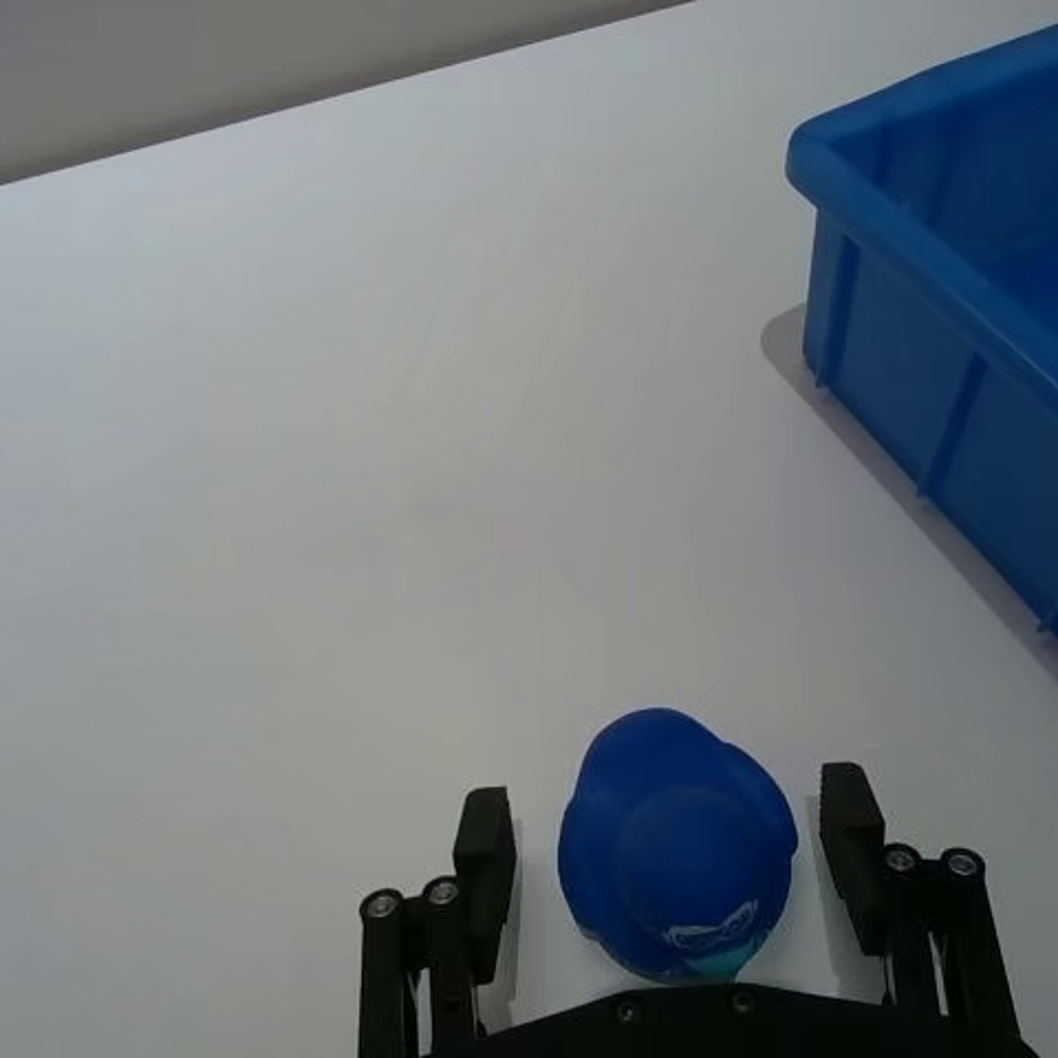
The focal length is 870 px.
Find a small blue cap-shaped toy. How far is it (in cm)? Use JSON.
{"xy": [673, 838], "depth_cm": 15.0}
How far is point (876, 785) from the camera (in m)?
0.194
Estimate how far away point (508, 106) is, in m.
0.354
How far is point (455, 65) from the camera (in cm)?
38.5
